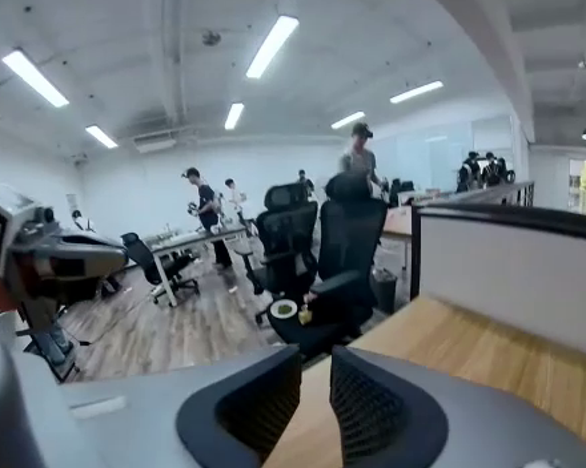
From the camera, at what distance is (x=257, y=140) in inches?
216.23

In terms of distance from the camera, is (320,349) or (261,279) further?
(261,279)

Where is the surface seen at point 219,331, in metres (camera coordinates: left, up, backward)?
(0.747, -0.941, -1.812)

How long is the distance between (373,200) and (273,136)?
5390 millimetres

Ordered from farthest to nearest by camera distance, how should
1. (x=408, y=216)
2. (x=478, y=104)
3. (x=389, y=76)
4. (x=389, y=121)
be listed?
(x=389, y=121), (x=389, y=76), (x=478, y=104), (x=408, y=216)

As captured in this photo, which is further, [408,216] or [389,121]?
[389,121]

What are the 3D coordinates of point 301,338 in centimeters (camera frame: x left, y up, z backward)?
(-3.2, -49.6, -88.1)

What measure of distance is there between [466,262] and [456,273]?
0.045m

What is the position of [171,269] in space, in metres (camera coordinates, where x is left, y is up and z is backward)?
(1.699, -0.456, -2.604)

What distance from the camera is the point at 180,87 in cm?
324.4

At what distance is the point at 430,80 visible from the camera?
3.633m

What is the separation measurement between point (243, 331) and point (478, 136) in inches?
225.75

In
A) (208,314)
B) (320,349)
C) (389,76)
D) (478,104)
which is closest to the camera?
(320,349)

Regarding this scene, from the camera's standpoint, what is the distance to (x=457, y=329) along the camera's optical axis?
34.5 centimetres

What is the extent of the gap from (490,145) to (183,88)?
6395mm

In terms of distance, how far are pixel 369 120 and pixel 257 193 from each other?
160.27 inches

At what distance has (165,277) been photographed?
7.668 feet

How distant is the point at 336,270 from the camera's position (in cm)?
121.3

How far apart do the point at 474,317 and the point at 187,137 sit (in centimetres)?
601.9

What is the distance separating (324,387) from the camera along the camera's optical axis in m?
0.311

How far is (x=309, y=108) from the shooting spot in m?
5.621

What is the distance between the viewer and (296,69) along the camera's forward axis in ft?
11.942

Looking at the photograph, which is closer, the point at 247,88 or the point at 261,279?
the point at 261,279
